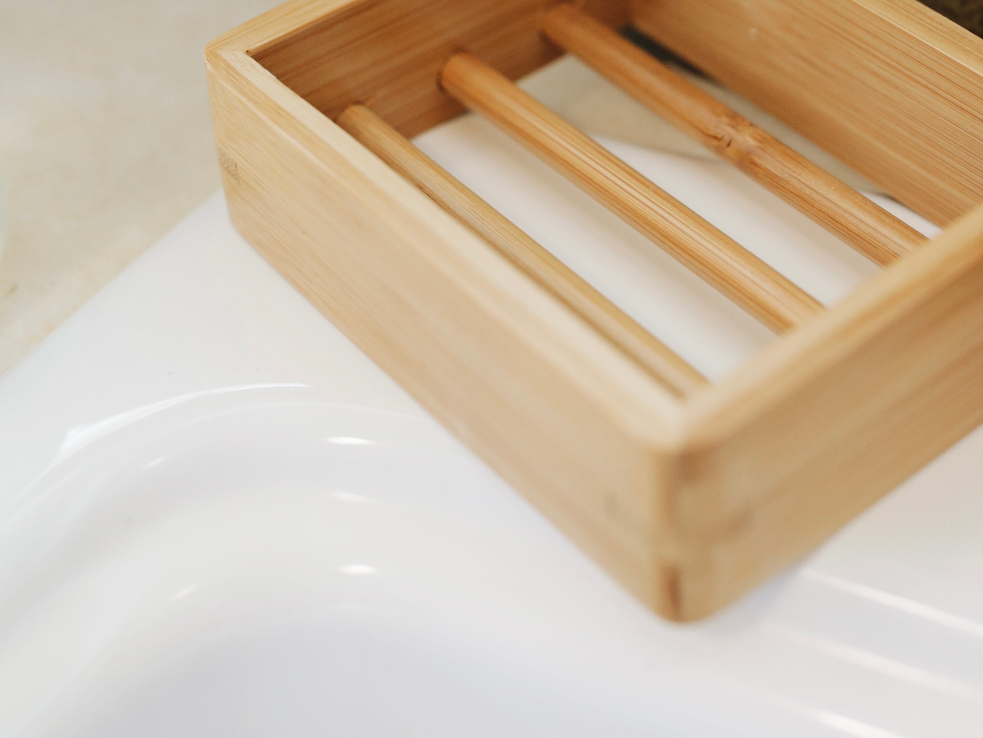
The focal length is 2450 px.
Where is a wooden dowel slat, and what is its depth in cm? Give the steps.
Position in the image: (733, 137)
Endpoints: (549, 13), (905, 252)
Size in the image = √((905 − 549)² + (252 − 13)²) = 429 px
Actual size ≈ 6.8 cm
Distance from the camera = focal length × actual size ÷ size in the image = 2450 × 6.8 ÷ 429 = 38.8 cm
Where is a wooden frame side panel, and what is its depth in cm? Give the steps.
Position in the image: (456, 328)
Endpoints: (210, 86), (676, 570)
Size in the image = √((676 − 210)² + (570 − 86)²) = 672 px
Actual size ≈ 9.4 cm
Distance from the camera = focal length × actual size ÷ size in the image = 2450 × 9.4 ÷ 672 = 34.3 cm
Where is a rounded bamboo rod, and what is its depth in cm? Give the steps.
Position in the image: (628, 196)
Endpoints: (444, 63), (807, 316)
Size in the image = √((807 − 444)² + (316 − 63)²) = 442 px
Actual size ≈ 6.8 cm
Distance from the camera = focal length × actual size ÷ size in the image = 2450 × 6.8 ÷ 442 = 37.7 cm
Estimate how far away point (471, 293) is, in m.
0.335
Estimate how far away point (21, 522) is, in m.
0.354
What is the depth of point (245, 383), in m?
0.369
